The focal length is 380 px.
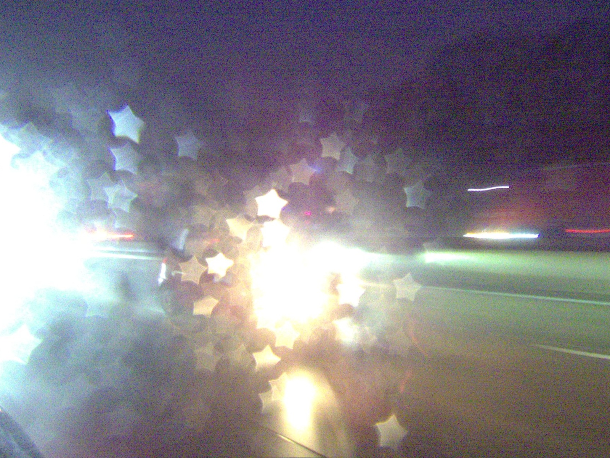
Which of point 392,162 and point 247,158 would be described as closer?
point 392,162

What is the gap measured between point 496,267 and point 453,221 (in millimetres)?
30668

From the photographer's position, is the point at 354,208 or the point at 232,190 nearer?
the point at 354,208

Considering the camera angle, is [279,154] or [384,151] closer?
[384,151]

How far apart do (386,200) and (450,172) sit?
27.6ft

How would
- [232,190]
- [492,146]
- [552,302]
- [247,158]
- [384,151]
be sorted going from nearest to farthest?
[552,302] → [492,146] → [384,151] → [247,158] → [232,190]

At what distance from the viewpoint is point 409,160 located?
2296 inches

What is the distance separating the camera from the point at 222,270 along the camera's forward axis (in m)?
6.65

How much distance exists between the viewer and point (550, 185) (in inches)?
770

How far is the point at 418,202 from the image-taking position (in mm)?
42435

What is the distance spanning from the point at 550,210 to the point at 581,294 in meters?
12.8

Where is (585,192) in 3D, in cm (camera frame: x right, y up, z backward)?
(1361, 174, -1858)

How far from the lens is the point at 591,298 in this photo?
7987mm

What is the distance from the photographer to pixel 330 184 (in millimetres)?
58133

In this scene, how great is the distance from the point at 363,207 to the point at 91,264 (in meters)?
31.8

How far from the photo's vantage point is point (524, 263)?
31.6 feet

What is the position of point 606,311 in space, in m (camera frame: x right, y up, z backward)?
(5.21, -1.38, -6.64)

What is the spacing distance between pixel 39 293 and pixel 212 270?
612 centimetres

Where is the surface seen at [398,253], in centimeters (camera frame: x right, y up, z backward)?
(293, -76, -1192)

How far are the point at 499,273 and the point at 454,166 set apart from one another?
37.1 m

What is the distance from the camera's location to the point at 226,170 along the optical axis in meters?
79.2

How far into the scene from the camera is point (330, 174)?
191 ft

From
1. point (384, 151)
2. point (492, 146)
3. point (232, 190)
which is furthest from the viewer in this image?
point (232, 190)
